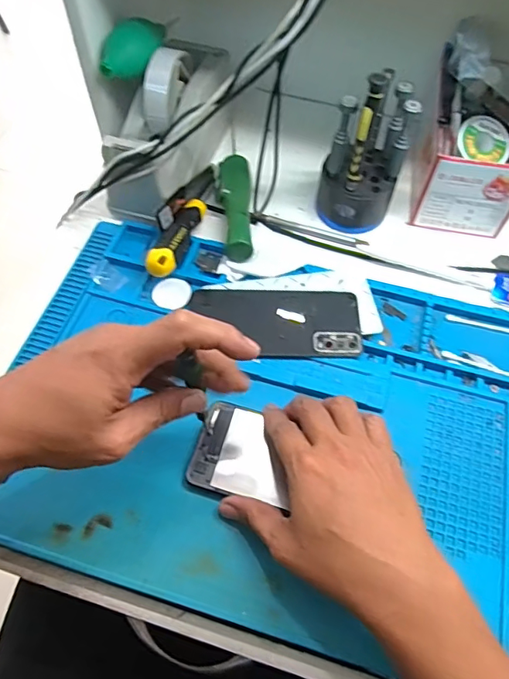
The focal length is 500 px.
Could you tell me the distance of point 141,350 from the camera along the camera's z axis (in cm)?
28.5

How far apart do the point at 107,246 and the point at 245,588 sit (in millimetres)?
346

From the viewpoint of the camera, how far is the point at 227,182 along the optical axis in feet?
1.724

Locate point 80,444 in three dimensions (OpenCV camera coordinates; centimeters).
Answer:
(-10.0, 6.0, 28.6)

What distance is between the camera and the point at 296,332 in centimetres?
45.7

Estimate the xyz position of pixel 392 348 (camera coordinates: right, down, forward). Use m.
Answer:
(0.128, 0.008, 0.463)

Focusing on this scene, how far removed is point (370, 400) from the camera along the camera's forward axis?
0.431 meters

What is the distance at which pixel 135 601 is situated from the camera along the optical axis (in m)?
0.377

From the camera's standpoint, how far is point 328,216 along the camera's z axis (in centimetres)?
54.4

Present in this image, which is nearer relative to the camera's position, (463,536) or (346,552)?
(346,552)

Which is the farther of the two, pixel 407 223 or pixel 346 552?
pixel 407 223

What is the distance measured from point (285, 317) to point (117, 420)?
0.697 feet

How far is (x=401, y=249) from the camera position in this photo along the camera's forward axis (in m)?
0.524

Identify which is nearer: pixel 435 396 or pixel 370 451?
pixel 370 451

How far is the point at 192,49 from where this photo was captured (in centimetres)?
53.0

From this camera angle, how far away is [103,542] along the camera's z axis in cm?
37.7

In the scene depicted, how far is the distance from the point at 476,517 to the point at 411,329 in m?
0.172

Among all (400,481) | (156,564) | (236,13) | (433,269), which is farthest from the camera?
(236,13)

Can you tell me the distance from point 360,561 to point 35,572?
0.255 m

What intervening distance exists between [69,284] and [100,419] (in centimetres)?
24.1

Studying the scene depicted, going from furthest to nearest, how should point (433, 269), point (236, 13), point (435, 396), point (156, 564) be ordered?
point (236, 13), point (433, 269), point (435, 396), point (156, 564)

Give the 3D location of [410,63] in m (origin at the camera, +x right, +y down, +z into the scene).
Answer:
(0.179, -0.318, 0.572)

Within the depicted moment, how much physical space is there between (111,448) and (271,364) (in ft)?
0.595
